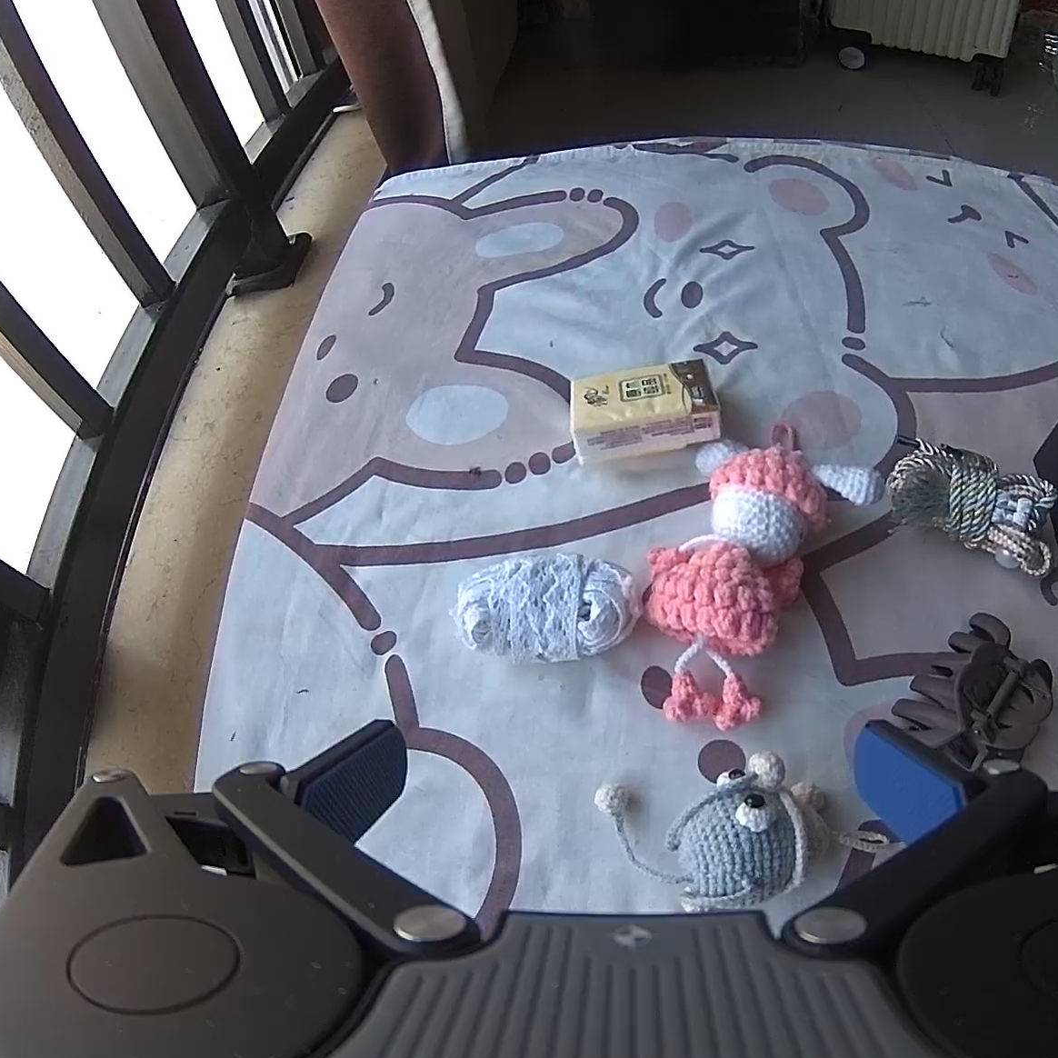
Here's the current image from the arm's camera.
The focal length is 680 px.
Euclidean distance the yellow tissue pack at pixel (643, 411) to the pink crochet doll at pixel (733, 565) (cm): 9.6
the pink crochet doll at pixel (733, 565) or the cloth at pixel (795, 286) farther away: cloth
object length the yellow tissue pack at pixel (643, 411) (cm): 7.5
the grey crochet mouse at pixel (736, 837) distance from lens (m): 0.235
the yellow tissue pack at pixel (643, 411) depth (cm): 33.1
